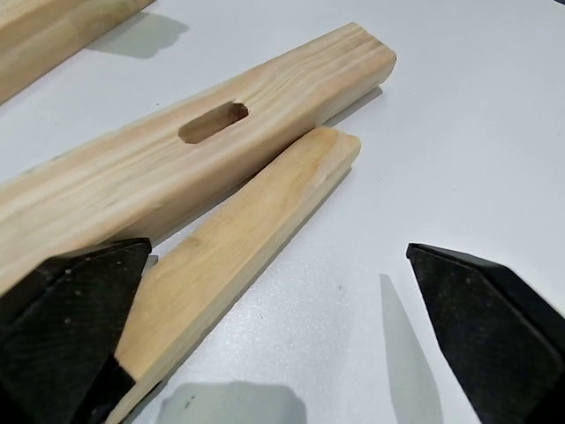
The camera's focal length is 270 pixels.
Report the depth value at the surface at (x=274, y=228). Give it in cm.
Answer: Looks like 10.1 cm.
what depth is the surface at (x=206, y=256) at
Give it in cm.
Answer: 9.3 cm.
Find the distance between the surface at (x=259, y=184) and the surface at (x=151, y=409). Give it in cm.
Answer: About 8.8 cm, straight-line.
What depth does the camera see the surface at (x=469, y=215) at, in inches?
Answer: 5.5 in.
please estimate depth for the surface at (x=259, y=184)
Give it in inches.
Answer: Depth: 4.3 in.
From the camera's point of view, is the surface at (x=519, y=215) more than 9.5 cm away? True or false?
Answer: True
